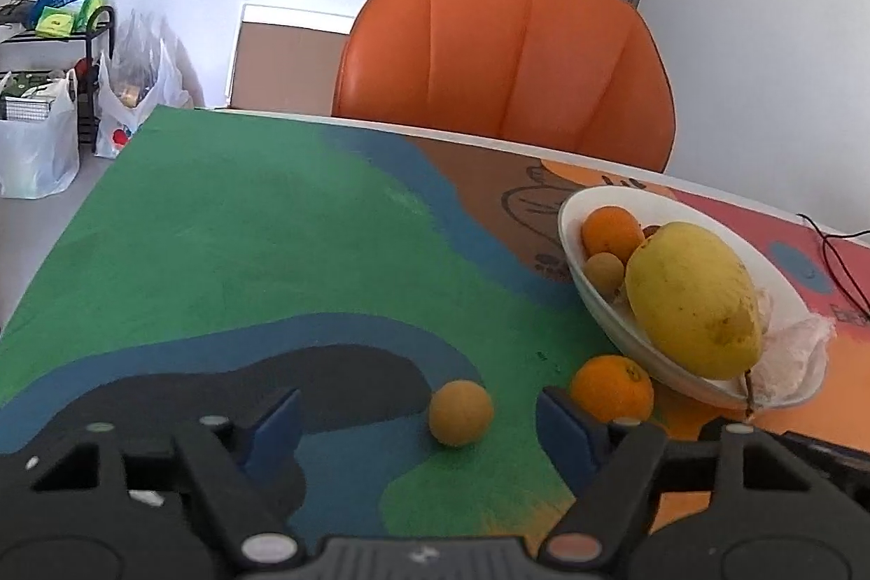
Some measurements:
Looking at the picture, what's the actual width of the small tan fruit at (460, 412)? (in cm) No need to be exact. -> 3 cm
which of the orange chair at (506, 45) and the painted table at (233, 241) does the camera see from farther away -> the orange chair
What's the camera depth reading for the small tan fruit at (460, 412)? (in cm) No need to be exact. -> 20 cm
